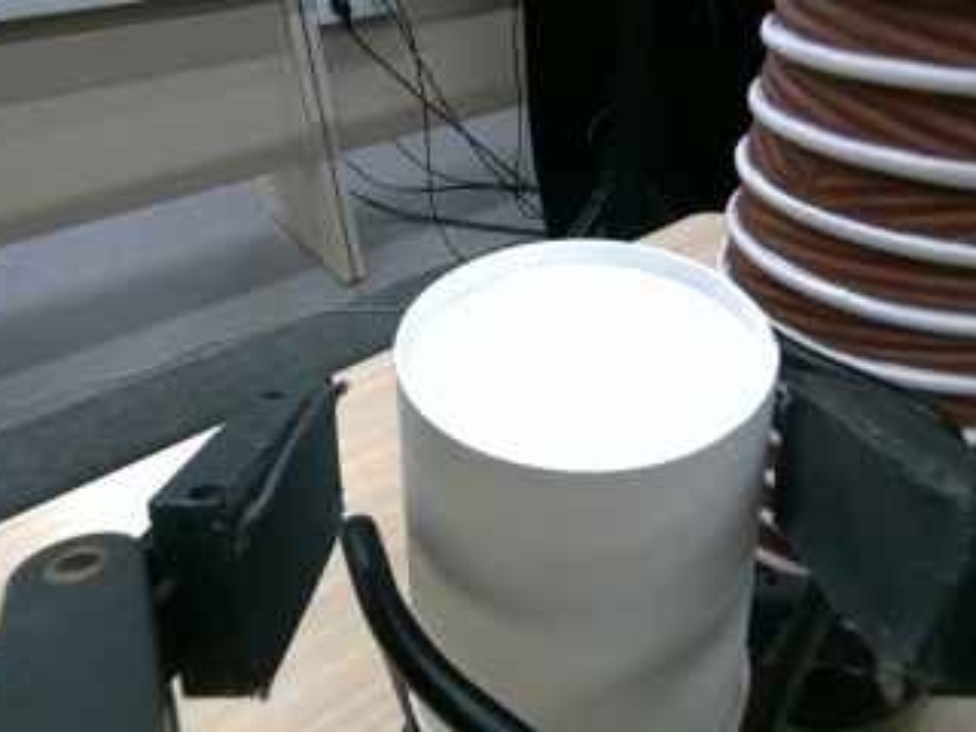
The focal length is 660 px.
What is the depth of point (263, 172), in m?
1.385
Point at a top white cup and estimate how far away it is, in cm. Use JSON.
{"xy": [584, 459], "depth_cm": 7.5}
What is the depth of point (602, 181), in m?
1.332
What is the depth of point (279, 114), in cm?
134.2
